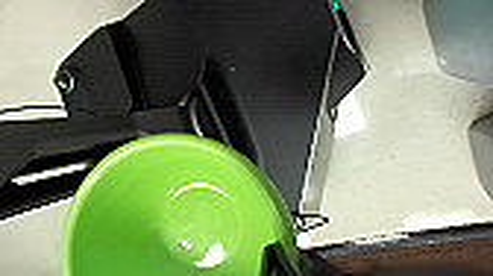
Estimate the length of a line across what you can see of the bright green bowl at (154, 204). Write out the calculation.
Physical span ≈ 13.1 cm
Edges: (71, 204), (283, 204)
Apparent span = 283 - 71 = 212 px
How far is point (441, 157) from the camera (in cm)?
62.6
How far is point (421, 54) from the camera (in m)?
0.594
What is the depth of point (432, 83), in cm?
60.0
